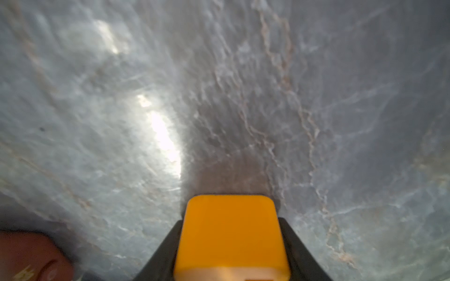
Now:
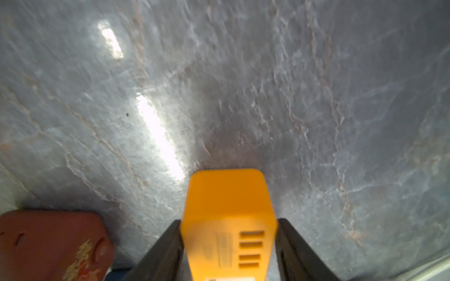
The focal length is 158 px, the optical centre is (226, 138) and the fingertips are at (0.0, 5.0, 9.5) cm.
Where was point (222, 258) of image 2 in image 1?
out of view
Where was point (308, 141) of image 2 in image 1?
[275, 158]
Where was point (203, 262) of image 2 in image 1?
out of view
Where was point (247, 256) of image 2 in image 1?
out of view
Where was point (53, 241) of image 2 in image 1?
out of view
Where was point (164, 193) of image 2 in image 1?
[114, 214]
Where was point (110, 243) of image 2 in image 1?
[68, 263]
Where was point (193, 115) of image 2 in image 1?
[122, 128]
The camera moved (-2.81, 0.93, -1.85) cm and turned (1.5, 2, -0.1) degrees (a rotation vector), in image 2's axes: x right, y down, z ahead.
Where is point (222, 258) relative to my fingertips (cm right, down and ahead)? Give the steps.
In image 1: out of view, so can't triangulate
Depth by eye ≈ 9.0 cm
Right of the camera ≈ -0.2 cm
Down from the camera ≈ 6.4 cm
From the fingertips = (right, down, depth) - fingertips = (-0.2, 6.4, 9.0) - (0.0, 5.0, 9.5) = (-0.2, 1.4, -0.5) cm
If I closed now, would that point be between the fingertips? yes
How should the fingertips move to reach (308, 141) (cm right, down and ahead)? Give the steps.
In image 1: (275, 158)
Lens distortion: small
With the camera's turn undone = (275, 158) rotated by (-1.5, -2, 0.1) degrees = (269, 162)
Shift in x = 269 - 308 = -39 px
Pixels from centre = 269 - 226 = 43 px
Depth = (focal length * move right - pixels from centre * move ahead) / shift = (158 * (-2.81) - 43 * (-1.85)) / (-39) = (-443.98 - (-79.55)) / (-39) = -364.43 / (-39) = 9.3 cm
Right of the camera = (x - centre x) * depth / focal length = (308 - 226) * 9.3 / 158 = 4.8 cm
Down from the camera = (y - centre y) * depth / focal length = (141 - 138) * 9.3 / 158 = 0.2 cm
From the fingertips = (right, down, depth) - fingertips = (4.8, 0.2, 9.3) - (0.0, 5.0, 9.5) = (4.8, -4.8, -0.2) cm
If I closed now, would that point be between the fingertips? no
